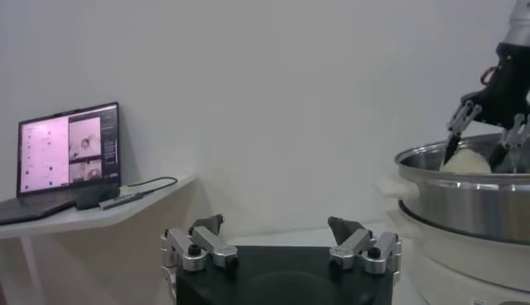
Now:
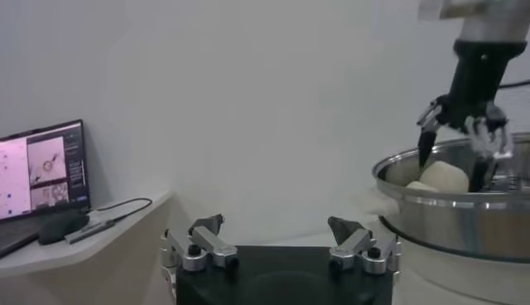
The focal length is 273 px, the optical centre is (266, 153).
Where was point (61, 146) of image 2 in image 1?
[98, 126]
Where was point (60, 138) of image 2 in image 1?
[98, 119]
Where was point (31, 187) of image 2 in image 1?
[70, 162]
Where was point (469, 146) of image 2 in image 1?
[496, 140]
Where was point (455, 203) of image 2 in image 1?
[479, 186]
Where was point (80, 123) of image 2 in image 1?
[116, 106]
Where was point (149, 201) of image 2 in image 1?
[174, 180]
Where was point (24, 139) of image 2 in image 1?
[66, 118]
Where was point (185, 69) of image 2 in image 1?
[216, 57]
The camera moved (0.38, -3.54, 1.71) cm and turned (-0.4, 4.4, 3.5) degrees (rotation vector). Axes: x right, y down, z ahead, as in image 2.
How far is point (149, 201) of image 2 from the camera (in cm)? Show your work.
Match in image 1: (174, 180)
Lens distortion: small
Without the rotation = (174, 180) rotated by (0.4, -4.4, -3.5) degrees = (152, 185)
Shift in y = 185 - 201 = -16 px
Pixels from centre = 185 - 153 = 32 px
Depth = (focal length * move down - pixels from centre * move ahead) / shift = (273 * (-3.54) - 32 * 1.71) / (-16) = (-966.42 - 54.72) / (-16) = -1021.14 / (-16) = 63.8 cm
